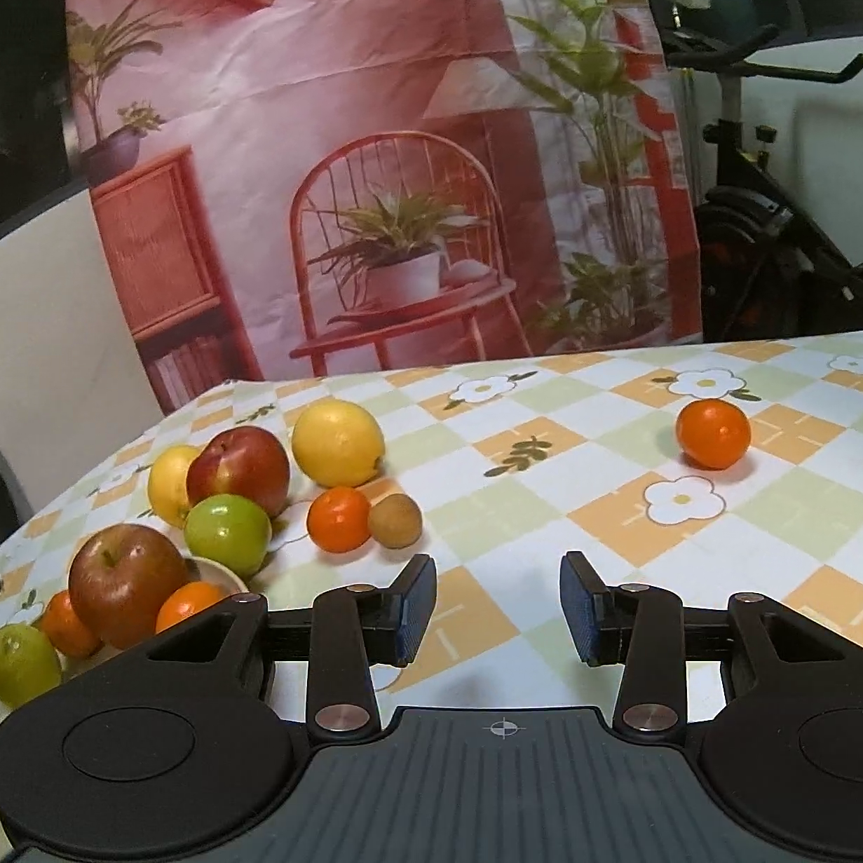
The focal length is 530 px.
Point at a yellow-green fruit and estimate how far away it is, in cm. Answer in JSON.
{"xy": [395, 519], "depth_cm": 24.8}
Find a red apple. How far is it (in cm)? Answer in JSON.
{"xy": [242, 459], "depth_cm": 27.9}
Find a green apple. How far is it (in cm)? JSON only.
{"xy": [227, 528], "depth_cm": 24.0}
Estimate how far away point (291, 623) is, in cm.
8.9
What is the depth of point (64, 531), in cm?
36.1
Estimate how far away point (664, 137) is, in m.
1.035
